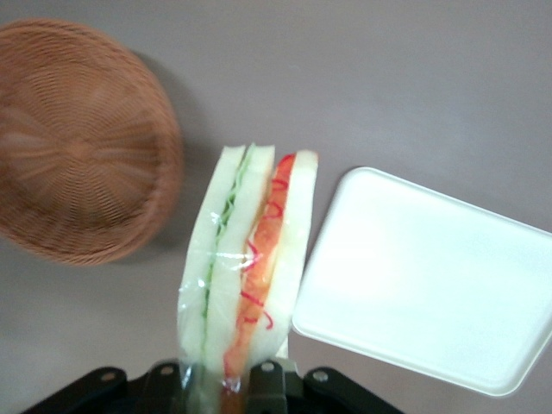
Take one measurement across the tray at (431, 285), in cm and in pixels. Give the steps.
Actual span ≈ 26.9 cm
Edges: (406, 369), (462, 202)
Apparent span = sqrt((462 - 406)^2 + (369 - 202)^2) = 176 px
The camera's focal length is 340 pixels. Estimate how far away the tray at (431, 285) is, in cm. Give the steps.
Depth = focal length * actual span / apparent span = 340 * 26.9 / 176 = 52.0 cm
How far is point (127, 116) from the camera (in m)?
0.429
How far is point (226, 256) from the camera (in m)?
0.124
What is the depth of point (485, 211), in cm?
45.6
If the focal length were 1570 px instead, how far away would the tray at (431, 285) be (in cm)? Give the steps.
Depth = focal length * actual span / apparent span = 1570 * 26.9 / 176 = 240.0 cm
